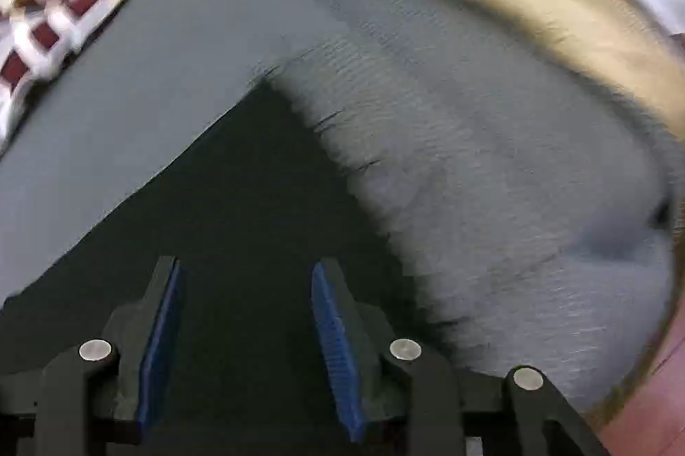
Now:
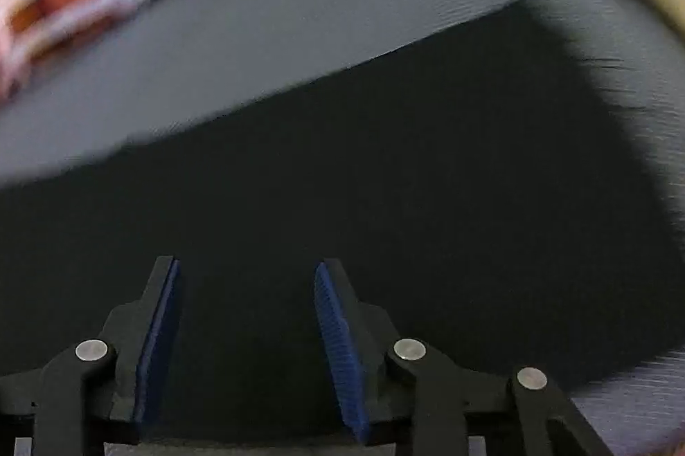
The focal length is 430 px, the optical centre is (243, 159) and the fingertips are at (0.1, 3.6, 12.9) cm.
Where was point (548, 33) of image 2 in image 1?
[289, 103]
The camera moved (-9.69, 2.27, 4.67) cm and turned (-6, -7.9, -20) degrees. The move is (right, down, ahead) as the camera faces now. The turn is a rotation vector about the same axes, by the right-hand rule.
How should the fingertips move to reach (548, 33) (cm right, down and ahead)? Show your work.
Same point in image 1: (289, 103)
Lens distortion: too large to triangulate
Depth by eye ~ 17.7 cm
Right of the camera ~ 16.1 cm
Down from the camera ~ -6.7 cm
From the fingertips = (right, down, depth) - fingertips = (16.1, -6.7, 17.7) - (0.1, 3.6, 12.9) = (16.0, -10.3, 4.8) cm
Between the fingers? no
